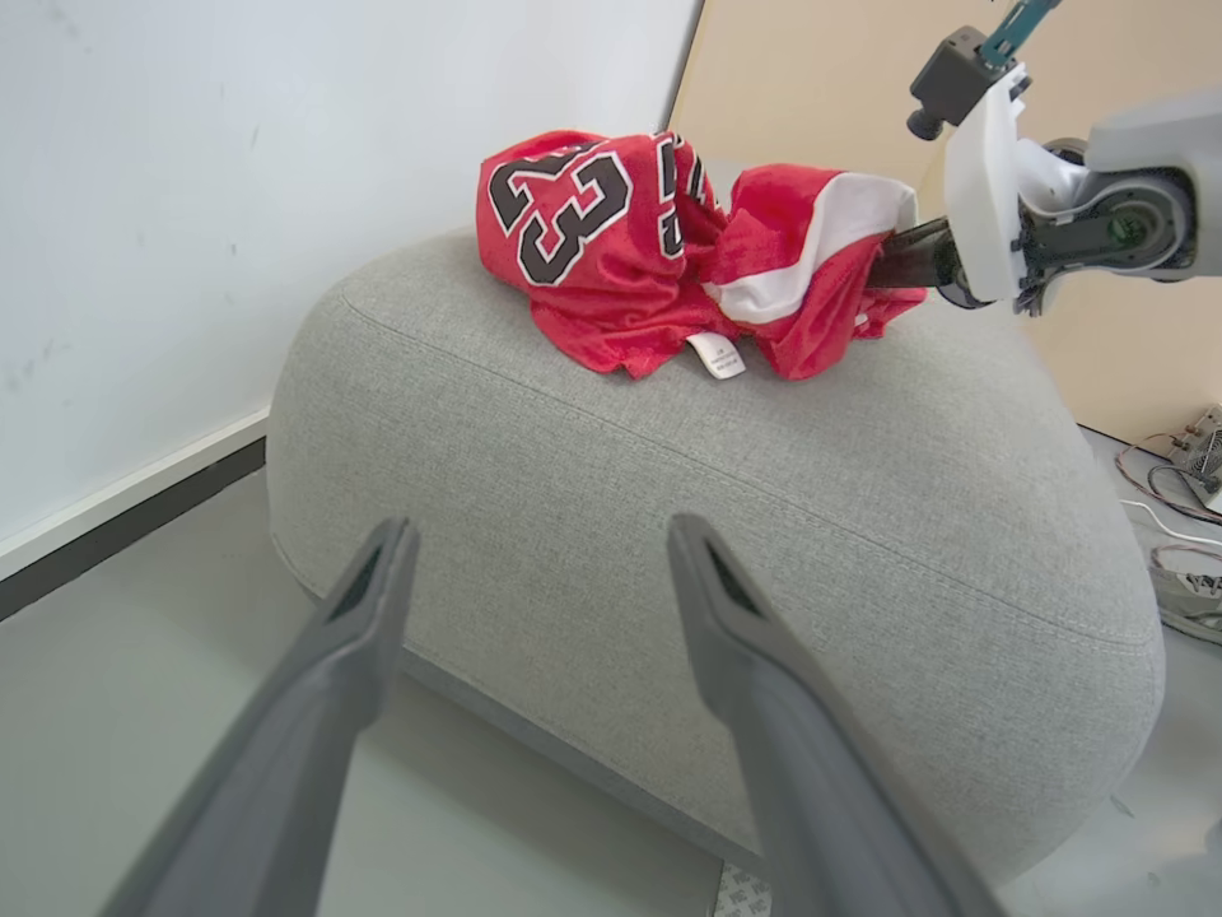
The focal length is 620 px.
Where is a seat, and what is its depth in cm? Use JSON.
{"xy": [731, 510], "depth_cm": 31.5}
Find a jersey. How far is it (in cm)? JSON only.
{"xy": [578, 242], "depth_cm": 32.3}
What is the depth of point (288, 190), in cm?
58.1
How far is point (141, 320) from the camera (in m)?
0.507
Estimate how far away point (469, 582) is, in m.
0.379
